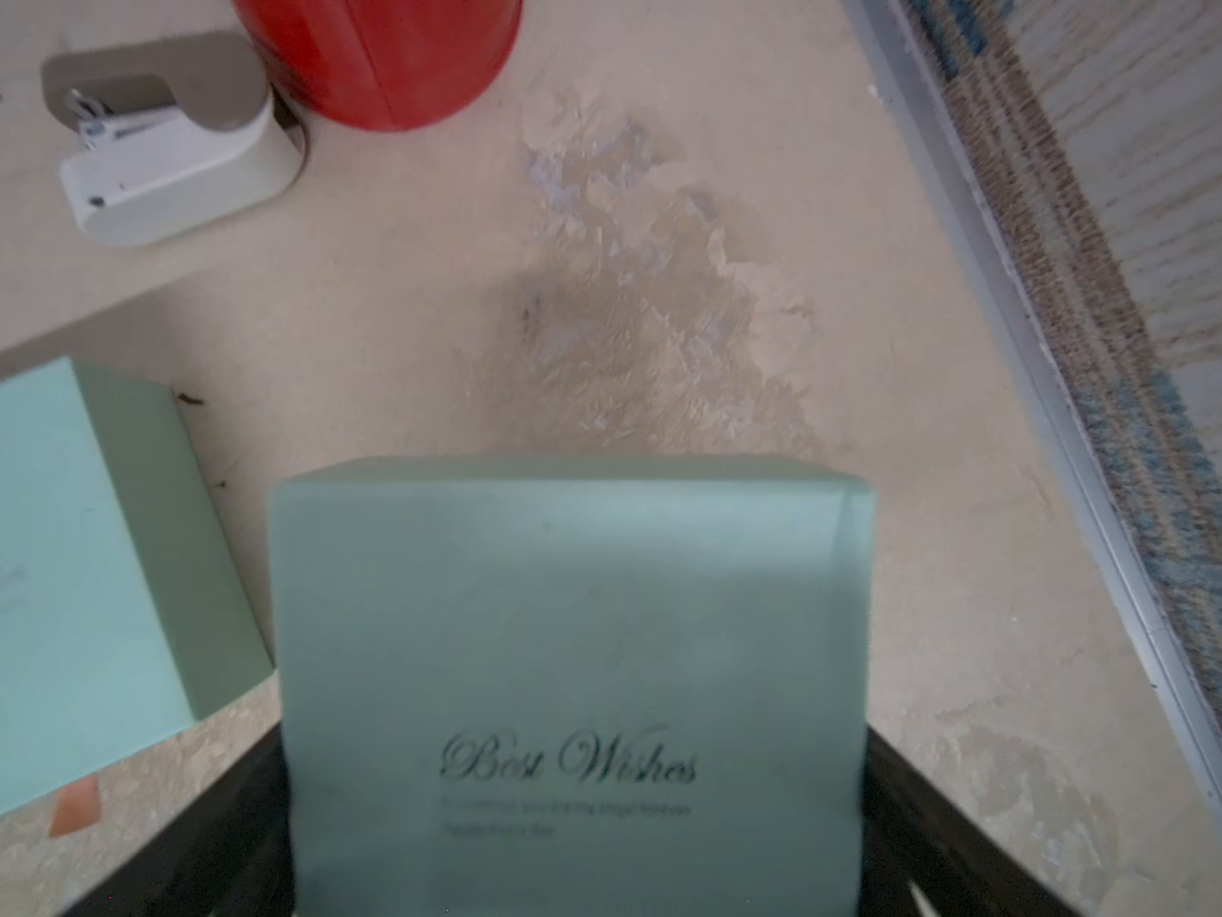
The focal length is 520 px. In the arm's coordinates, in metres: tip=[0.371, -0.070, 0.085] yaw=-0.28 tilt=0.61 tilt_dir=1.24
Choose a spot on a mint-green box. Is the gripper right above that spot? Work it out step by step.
Mint-green box: at (50, 632)
Spot straight below the gripper: (557, 660)
Error right in the image ≈ -0.123 m
Error up in the image ≈ 0.014 m
Image right, in the arm's axes = (cos(yaw), sin(yaw)) = (cos(-0.28), sin(-0.28)) = (0.961, -0.276)
Image up, in the arm's axes = (-sin(yaw), cos(yaw)) = (0.276, 0.961)
Move = error right · image right + error up · image up = -0.123 · (0.961, -0.276) + 0.014 · (0.276, 0.961) = (-0.114, 0.047) m
Goal = tip + move = (0.371, -0.070) + (-0.114, 0.047) = (0.257, -0.023) m
Length of the move = √((-0.114)² + 0.047²) = 0.123 m
Lined up (within 0.02 m)? 0.123 ≥ 0.02, so no
